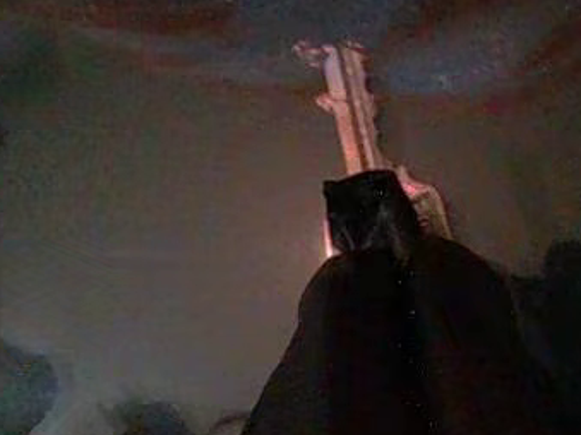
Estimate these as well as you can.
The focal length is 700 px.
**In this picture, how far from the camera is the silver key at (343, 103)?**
The silver key at (343, 103) sits about 13.1cm away.

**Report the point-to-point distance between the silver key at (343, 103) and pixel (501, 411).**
~7.9cm

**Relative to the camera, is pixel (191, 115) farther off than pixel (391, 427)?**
Yes

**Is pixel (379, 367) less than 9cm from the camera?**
Yes

